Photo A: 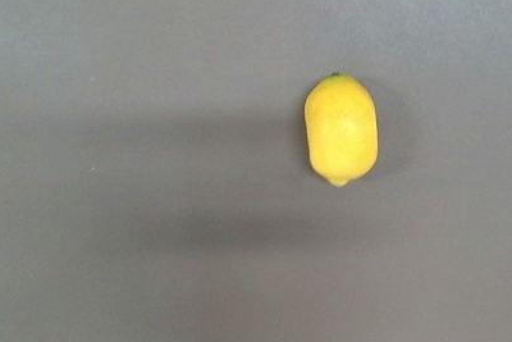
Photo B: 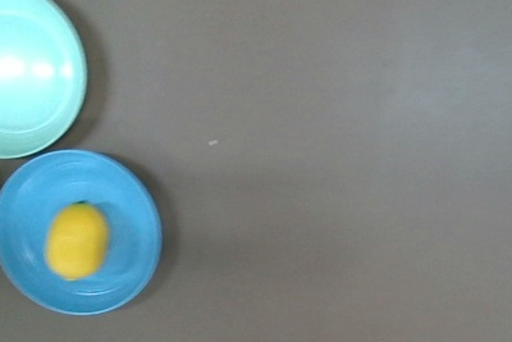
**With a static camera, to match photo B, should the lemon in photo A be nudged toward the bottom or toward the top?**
toward the bottom

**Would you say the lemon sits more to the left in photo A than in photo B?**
no

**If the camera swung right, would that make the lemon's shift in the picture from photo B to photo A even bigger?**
no

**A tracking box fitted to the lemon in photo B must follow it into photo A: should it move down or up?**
up

